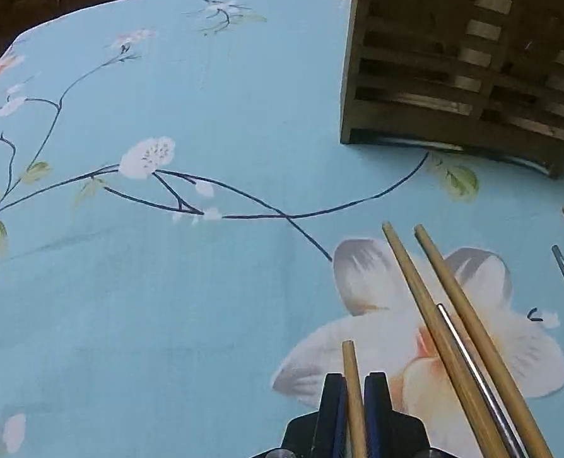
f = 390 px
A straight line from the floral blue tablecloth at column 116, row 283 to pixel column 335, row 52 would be 231 mm long.
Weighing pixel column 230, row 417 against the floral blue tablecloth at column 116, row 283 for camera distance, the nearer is pixel column 230, row 417.
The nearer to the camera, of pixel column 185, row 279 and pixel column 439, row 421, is pixel column 439, row 421.
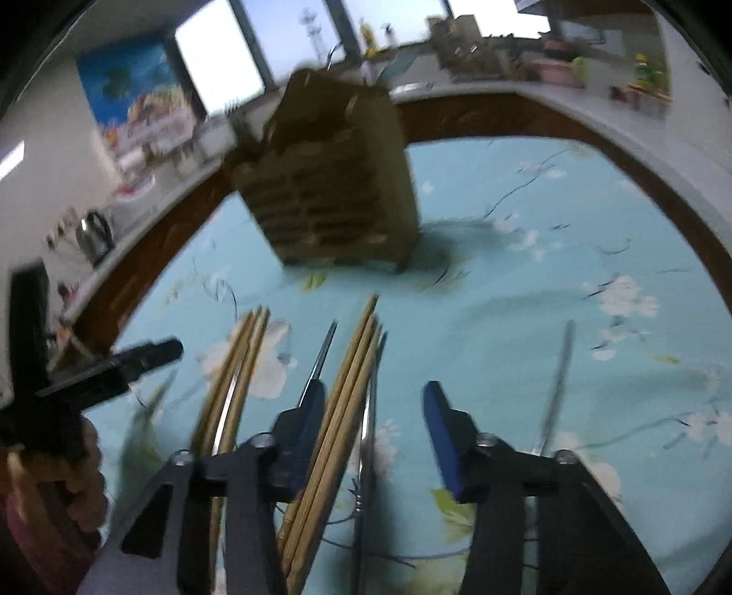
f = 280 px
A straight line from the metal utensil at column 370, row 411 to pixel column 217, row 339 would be 176 mm long.
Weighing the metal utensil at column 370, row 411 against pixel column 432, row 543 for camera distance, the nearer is pixel column 432, row 543.
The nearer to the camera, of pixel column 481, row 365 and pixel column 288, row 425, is pixel column 288, row 425.
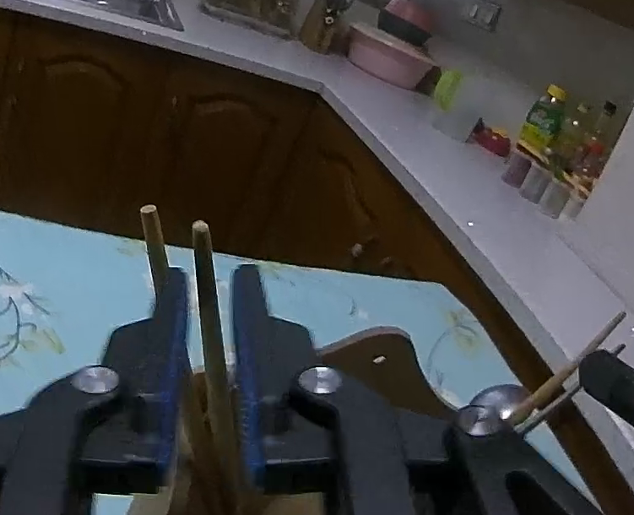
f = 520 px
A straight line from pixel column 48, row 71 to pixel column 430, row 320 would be 912 mm long.
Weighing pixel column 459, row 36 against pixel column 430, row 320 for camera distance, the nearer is pixel column 430, row 320.
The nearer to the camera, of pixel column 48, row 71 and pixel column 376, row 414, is pixel column 376, row 414.
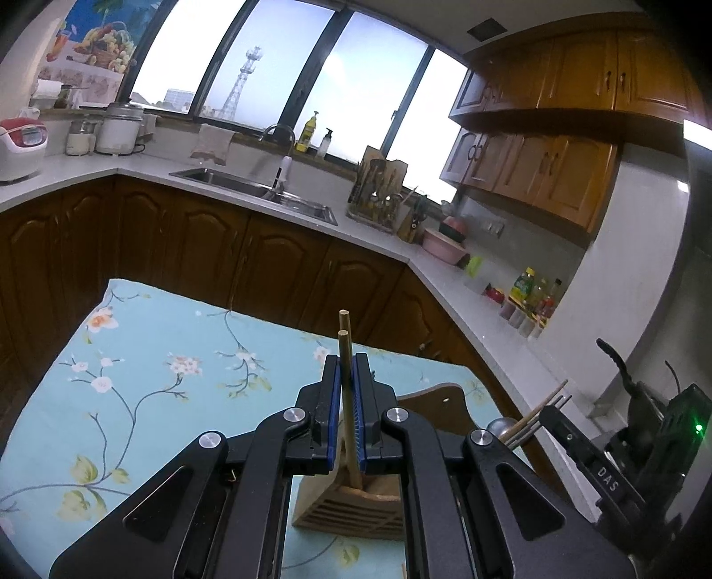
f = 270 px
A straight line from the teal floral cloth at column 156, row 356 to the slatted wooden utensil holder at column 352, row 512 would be 305 mm long.
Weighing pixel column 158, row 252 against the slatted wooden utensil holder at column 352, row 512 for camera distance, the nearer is the slatted wooden utensil holder at column 352, row 512.
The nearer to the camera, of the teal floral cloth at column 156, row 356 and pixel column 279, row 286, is the teal floral cloth at column 156, row 356.
